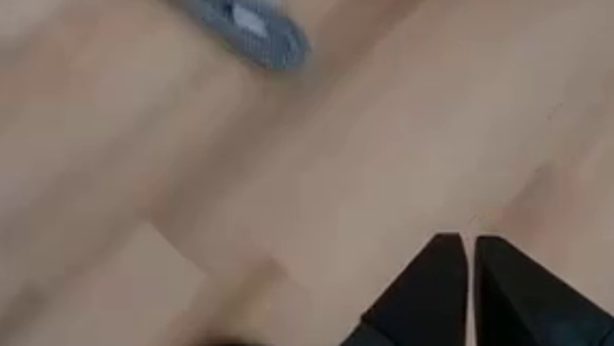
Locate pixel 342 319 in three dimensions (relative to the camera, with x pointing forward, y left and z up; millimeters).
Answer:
(341, -18, -71)

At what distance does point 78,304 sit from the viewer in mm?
323

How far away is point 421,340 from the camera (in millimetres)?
70

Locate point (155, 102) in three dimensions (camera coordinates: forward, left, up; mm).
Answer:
(343, 70, 34)

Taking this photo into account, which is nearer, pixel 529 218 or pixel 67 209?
pixel 67 209

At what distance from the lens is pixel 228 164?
1.128 ft

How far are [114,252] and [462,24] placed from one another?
213 millimetres

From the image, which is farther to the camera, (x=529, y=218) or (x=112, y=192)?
(x=529, y=218)

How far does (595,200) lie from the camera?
375mm

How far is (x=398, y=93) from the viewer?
1.196ft

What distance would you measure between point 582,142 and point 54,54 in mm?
277

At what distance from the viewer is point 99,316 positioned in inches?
12.76

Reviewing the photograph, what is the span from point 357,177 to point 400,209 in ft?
0.091

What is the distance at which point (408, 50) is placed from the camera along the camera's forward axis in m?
0.369

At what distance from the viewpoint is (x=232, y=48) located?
0.353 metres

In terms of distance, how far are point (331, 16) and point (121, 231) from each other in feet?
0.487

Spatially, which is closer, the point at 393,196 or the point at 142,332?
the point at 142,332

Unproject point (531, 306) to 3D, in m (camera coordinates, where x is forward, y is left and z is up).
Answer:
(0.077, -0.026, -0.015)

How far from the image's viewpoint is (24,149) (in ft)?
1.082

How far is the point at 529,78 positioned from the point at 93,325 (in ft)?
0.835

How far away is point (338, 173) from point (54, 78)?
13.8cm
